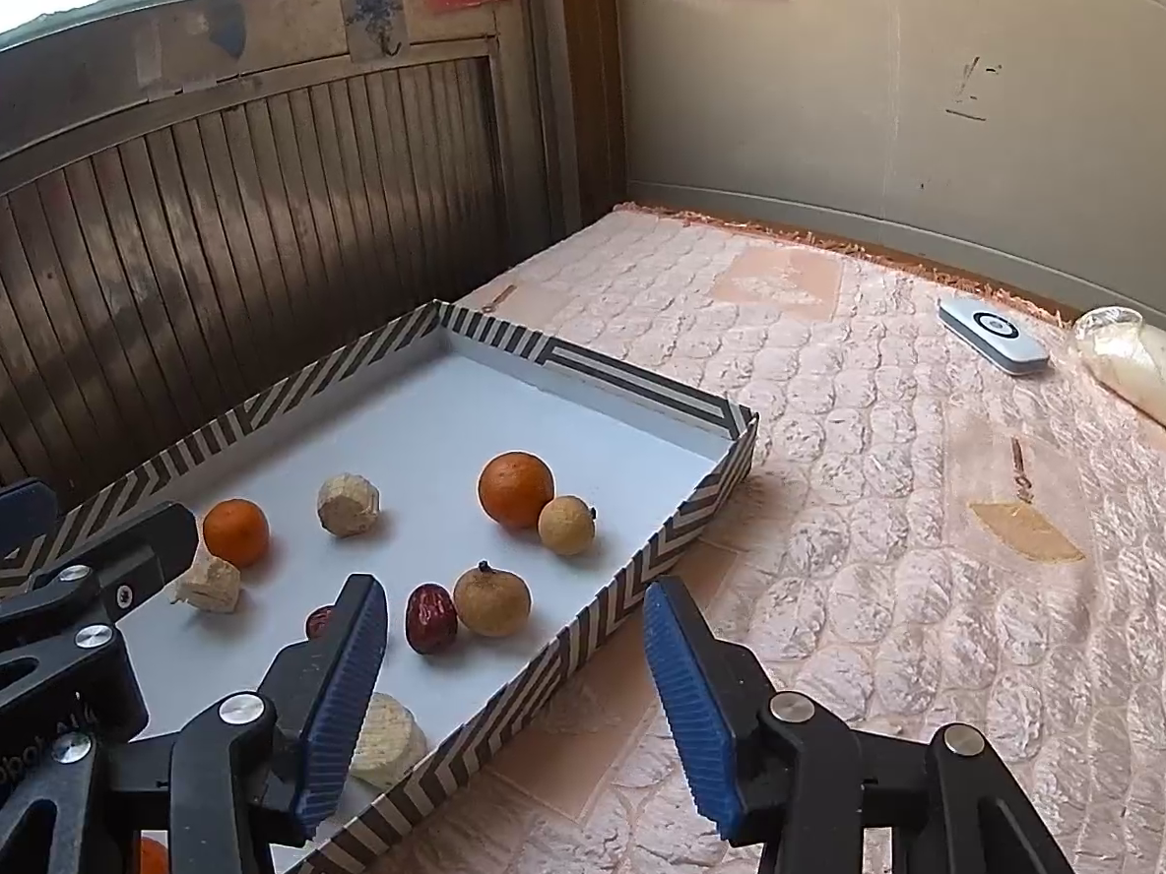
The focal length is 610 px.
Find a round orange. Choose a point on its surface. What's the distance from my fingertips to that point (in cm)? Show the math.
Where the fingertips would meet: at (508, 605), depth ≈ 12.9 cm
Round orange: at (513, 486), depth ≈ 25.4 cm
Forward = object depth - fingertip depth = 25.4 - 12.9 = 12.5 cm
Right of the fingertips ≈ 0.3 cm
Down from the fingertips ≈ -1.6 cm
Straight-line distance = √(forward² + right² + down²) = √(12.5² + 0.3² + (-1.6)²) = 12.6 cm
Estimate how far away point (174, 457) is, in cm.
28.8
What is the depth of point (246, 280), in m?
0.445
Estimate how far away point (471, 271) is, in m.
0.677
